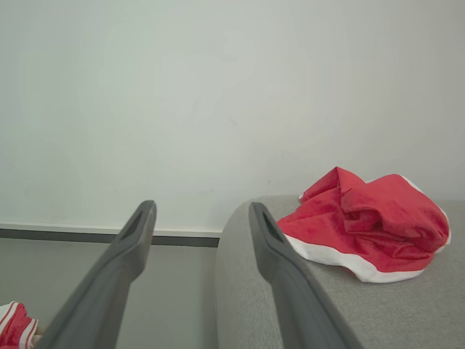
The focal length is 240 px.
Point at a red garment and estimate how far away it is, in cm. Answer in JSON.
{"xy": [366, 227], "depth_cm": 28.3}
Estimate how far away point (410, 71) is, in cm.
58.9
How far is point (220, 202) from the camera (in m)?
0.770
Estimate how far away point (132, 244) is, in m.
0.081
